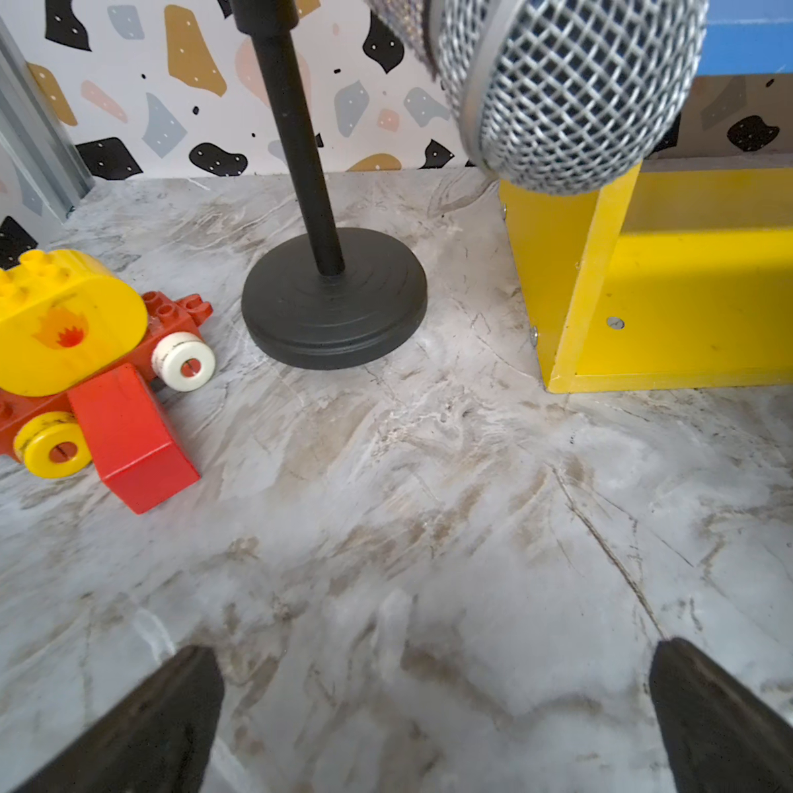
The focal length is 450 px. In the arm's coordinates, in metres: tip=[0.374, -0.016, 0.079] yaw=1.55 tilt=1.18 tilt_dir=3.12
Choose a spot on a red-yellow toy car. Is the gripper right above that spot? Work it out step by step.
Red-yellow toy car: pixel (71, 372)
Spot straight below the gripper: (440, 722)
Gap right in the image ~ -0.165 m
Gap up in the image ~ 0.121 m
Image right, in the arm's axes = (cos(yaw), sin(yaw)) = (cos(1.55), sin(1.55)) = (0.021, 1.000)
Image up, in the arm's axes = (-sin(yaw), cos(yaw)) = (-1.000, 0.021)
Move = gap right * image right + gap up * image up = -0.165 * (0.021, 1.000) + 0.121 * (-1.000, 0.021) = (-0.124, -0.162) m
New position = tip + move = (0.374, -0.016) + (-0.124, -0.162) = (0.250, -0.178) m
Distance to move = sqrt((-0.124)**2 + (-0.162)**2) = 0.204 m
Lined up (within 0.02 m)? 0.204 >= 0.02, so no
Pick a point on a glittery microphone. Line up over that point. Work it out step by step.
Glittery microphone: pixel (565, 89)
Spot straight below the gripper: (440, 722)
Gap right in the image ~ 0.024 m
Gap up in the image ~ 0.074 m
Image right, in the arm's axes = (cos(yaw), sin(yaw)) = (cos(1.55), sin(1.55)) = (0.021, 1.000)
Image up, in the arm's axes = (-sin(yaw), cos(yaw)) = (-1.000, 0.021)
Move = gap right * image right + gap up * image up = 0.024 * (0.021, 1.000) + 0.074 * (-1.000, 0.021) = (-0.073, 0.026) m
New position = tip + move = (0.374, -0.016) + (-0.073, 0.026) = (0.301, 0.010) m
Distance to move = sqrt((-0.073)**2 + 0.026**2) = 0.077 m
Lined up before the move (within 0.02 m)? 0.077 >= 0.02, so no
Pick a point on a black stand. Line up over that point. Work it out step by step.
Black stand: pixel (334, 303)
Spot straight below the gripper: (440, 722)
Gap right in the image ~ -0.059 m
Gap up in the image ~ 0.185 m
Image right, in the arm's axes = (cos(yaw), sin(yaw)) = (cos(1.55), sin(1.55)) = (0.021, 1.000)
Image up, in the arm's axes = (-sin(yaw), cos(yaw)) = (-1.000, 0.021)
Move = gap right * image right + gap up * image up = -0.059 * (0.021, 1.000) + 0.185 * (-1.000, 0.021) = (-0.186, -0.055) m
New position = tip + move = (0.374, -0.016) + (-0.186, -0.055) = (0.188, -0.071) m
Distance to move = sqrt((-0.186)**2 + (-0.055)**2) = 0.194 m
Lined up before the move (within 0.02 m)? 0.194 >= 0.02, so no
